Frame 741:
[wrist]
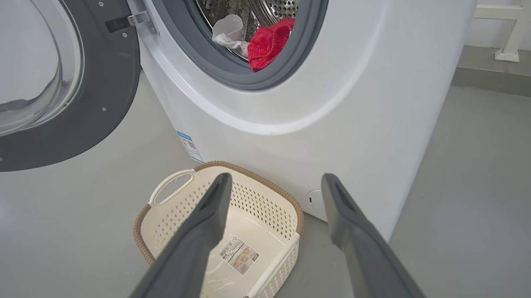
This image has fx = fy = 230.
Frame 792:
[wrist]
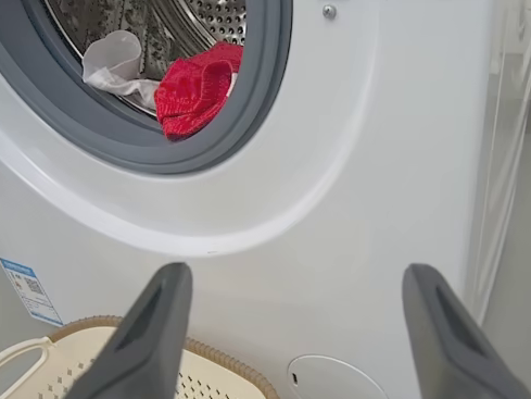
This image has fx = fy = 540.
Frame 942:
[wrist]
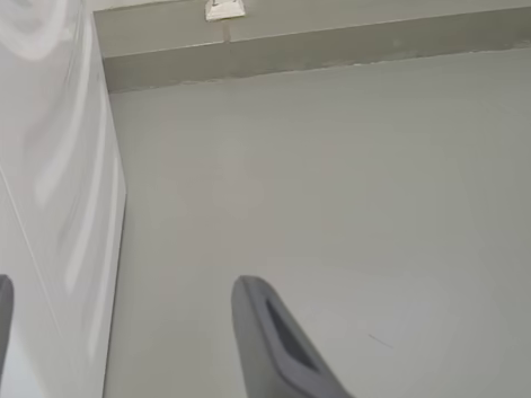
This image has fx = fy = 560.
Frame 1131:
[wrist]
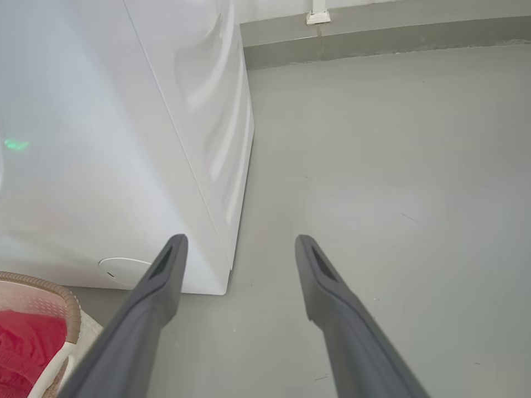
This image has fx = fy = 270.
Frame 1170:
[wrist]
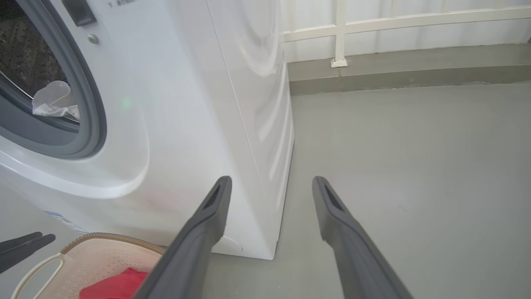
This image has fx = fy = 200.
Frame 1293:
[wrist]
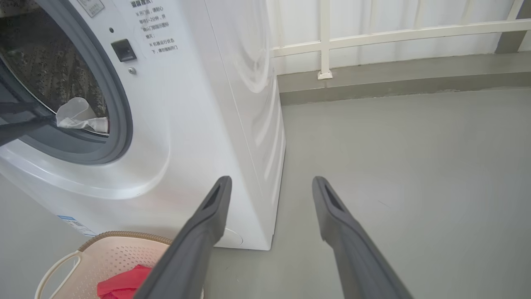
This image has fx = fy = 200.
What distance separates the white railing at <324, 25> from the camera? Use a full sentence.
The depth of the white railing at <324, 25> is 910 mm.
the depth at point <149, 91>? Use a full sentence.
From the lens, point <149, 91> is about 251 mm away.
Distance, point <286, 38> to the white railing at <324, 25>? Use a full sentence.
A straight line from point <286, 38> to the white railing at <324, 25> would be 194 mm long.
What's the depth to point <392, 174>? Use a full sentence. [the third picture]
The image puts point <392, 174> at a depth of 844 mm.
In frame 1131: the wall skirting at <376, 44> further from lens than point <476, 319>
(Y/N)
Y.
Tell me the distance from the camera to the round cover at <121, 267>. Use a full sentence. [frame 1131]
The round cover at <121, 267> has a depth from the camera of 328 mm.
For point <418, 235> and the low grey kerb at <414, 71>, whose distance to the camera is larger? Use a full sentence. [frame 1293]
Between point <418, 235> and the low grey kerb at <414, 71>, the greater distance from the camera belongs to the low grey kerb at <414, 71>.
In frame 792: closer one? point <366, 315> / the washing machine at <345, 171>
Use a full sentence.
Of the washing machine at <345, 171> and point <366, 315>, the one nearer the lens is the washing machine at <345, 171>.
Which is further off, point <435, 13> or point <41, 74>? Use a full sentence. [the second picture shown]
In terms of distance to the camera, between point <435, 13> and point <41, 74> the larger belongs to point <41, 74>.
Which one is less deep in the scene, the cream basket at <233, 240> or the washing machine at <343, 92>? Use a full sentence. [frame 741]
The cream basket at <233, 240> and the washing machine at <343, 92> differ in depth, and the closer of them is the washing machine.
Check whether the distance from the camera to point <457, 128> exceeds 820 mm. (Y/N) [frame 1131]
N.
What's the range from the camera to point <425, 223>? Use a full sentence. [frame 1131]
The camera is separated from point <425, 223> by 466 mm.
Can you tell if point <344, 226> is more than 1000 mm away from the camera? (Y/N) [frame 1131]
N.
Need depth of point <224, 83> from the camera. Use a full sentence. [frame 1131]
The depth of point <224, 83> is 400 mm.
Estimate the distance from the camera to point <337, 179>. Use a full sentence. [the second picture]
Point <337, 179> sits 374 mm from the camera.
